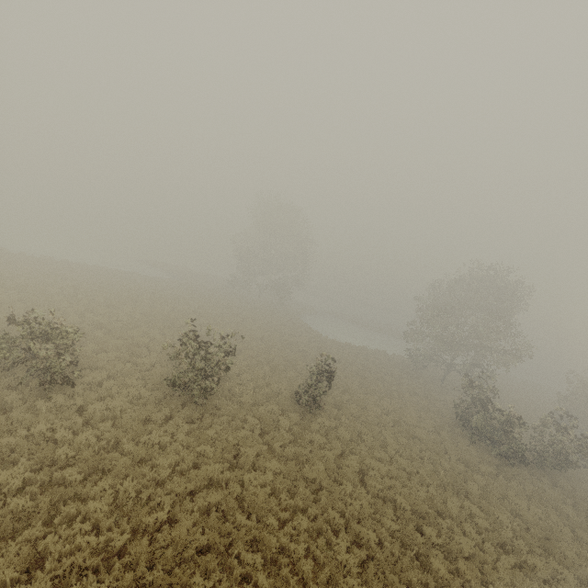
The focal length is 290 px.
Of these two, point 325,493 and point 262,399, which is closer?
point 325,493

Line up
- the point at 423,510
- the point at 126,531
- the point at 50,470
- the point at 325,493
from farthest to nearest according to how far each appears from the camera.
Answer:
the point at 423,510
the point at 325,493
the point at 50,470
the point at 126,531

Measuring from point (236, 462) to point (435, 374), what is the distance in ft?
112

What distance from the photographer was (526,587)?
9.75 meters

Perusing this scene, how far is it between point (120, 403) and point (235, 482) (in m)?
5.86

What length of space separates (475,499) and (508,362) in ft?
70.6

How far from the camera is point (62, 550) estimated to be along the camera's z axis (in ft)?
21.6

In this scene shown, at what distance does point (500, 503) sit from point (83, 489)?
1767 cm

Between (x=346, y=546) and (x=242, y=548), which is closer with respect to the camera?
(x=242, y=548)

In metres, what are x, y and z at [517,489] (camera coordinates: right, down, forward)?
(12.19, 10.64, 16.02)

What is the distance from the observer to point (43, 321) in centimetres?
1112

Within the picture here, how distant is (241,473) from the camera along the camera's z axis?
406 inches

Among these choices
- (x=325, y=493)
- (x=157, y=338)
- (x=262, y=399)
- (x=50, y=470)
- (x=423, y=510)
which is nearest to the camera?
(x=50, y=470)

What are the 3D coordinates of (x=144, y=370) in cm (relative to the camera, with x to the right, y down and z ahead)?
(-809, 416, 1594)

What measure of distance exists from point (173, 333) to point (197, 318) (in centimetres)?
616

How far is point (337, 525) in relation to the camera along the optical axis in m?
9.71

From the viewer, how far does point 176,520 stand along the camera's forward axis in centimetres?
841

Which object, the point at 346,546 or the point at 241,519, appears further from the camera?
the point at 346,546

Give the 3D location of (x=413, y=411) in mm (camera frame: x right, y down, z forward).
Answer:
(8921, 8716, 21875)

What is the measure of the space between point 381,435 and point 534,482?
954cm
